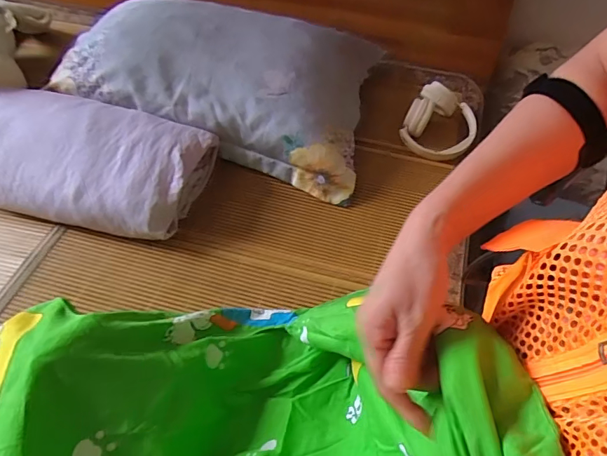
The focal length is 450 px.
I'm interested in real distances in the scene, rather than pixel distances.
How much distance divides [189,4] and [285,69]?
303 mm

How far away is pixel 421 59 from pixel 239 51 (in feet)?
1.538

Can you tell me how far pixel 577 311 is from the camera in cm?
24.8

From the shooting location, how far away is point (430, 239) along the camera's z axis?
0.302 metres

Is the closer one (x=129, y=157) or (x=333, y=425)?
(x=333, y=425)

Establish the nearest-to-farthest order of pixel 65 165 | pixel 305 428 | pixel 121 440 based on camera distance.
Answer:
1. pixel 121 440
2. pixel 305 428
3. pixel 65 165

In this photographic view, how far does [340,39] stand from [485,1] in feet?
1.138

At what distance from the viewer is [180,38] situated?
37.15 inches

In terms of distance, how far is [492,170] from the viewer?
0.322 meters

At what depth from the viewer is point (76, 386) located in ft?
1.717

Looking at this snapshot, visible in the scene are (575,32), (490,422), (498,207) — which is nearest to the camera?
(490,422)

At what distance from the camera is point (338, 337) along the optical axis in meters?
0.489

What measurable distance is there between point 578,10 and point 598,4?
5.4 centimetres

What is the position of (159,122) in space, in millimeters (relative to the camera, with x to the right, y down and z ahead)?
(-269, -200, 885)

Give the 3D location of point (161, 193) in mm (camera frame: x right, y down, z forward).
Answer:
(-243, -59, 809)

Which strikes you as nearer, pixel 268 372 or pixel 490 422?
pixel 490 422

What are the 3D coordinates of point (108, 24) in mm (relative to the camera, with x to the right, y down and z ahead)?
(-405, -426, 993)

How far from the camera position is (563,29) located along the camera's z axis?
3.895 feet

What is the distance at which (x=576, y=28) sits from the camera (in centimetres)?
118.2

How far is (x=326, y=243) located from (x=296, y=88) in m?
0.312

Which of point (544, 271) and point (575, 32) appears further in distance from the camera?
point (575, 32)

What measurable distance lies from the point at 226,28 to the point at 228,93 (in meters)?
0.171

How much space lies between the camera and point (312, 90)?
0.895 meters
